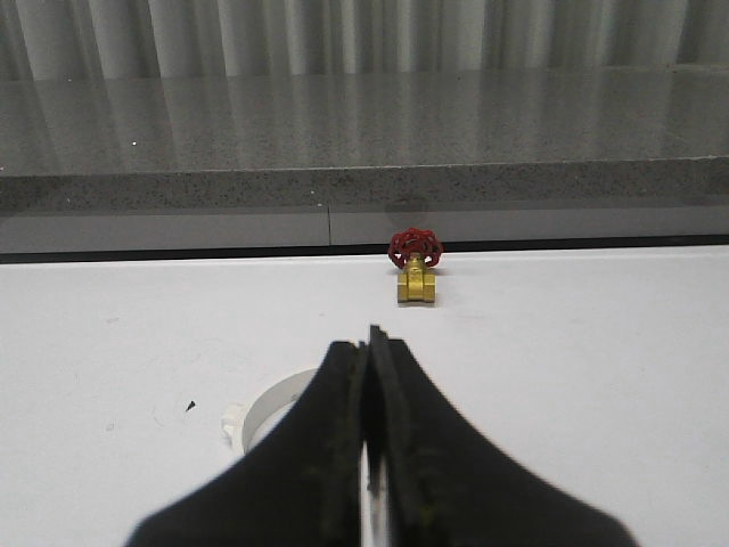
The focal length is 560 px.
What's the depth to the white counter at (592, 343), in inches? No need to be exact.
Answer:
Approximately 17 inches.
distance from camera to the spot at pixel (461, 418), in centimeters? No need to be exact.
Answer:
That's 9 centimeters.
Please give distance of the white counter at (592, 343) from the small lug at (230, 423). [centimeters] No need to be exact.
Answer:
My estimate is 28 centimeters.
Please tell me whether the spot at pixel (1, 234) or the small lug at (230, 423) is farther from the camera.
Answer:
That would be the spot at pixel (1, 234).
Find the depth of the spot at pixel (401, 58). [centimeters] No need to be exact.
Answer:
107 centimeters, roughly.
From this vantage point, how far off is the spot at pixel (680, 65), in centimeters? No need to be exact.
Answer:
Approximately 103 centimeters.
